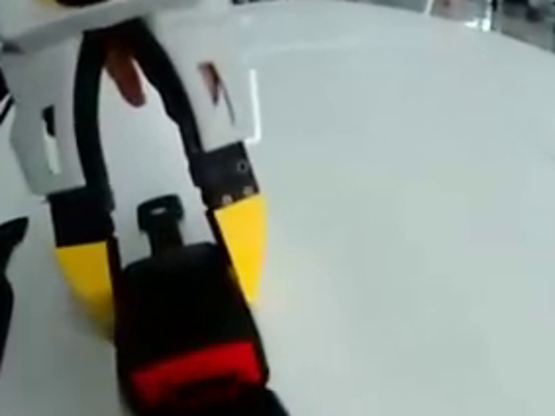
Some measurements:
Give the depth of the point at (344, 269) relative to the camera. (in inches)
7.8 inches

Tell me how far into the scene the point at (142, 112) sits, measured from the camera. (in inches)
16.8 inches

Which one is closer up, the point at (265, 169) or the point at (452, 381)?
the point at (452, 381)

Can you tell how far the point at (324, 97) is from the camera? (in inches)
16.6 inches

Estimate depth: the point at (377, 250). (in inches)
8.3 inches

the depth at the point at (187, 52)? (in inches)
5.5 inches

